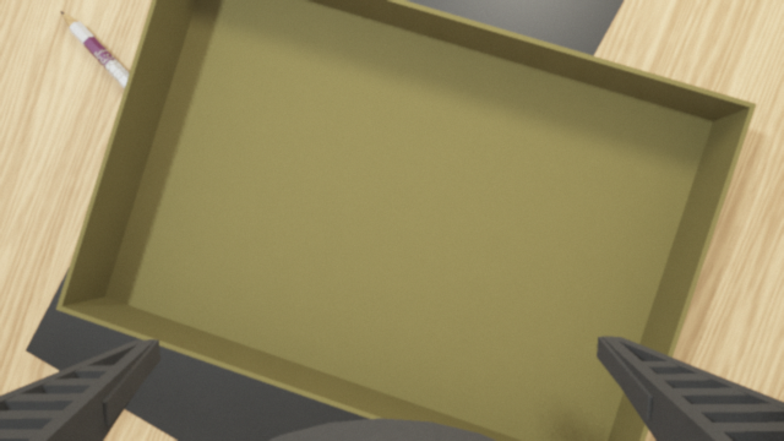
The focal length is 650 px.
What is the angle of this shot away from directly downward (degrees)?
5 degrees
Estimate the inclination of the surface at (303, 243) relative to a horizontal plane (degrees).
0 degrees
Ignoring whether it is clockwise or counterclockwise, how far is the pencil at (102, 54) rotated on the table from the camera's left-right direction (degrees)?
46 degrees
